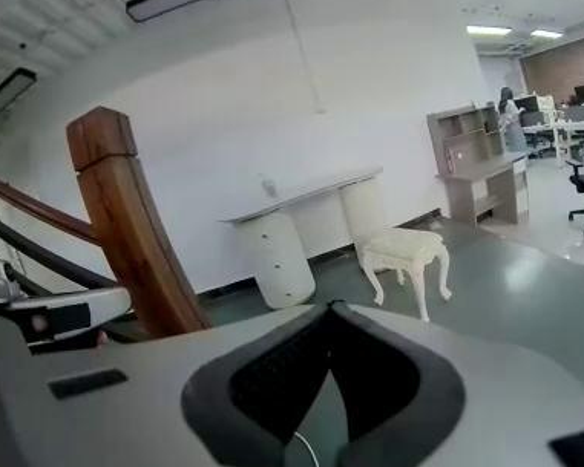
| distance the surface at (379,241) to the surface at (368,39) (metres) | 1.719 |
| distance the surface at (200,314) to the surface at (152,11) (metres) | 1.751 |
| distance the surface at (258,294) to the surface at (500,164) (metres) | 2.404 |
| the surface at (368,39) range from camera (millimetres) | 1452 |
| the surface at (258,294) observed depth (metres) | 1.927 |
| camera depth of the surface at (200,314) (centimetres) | 79.3 |
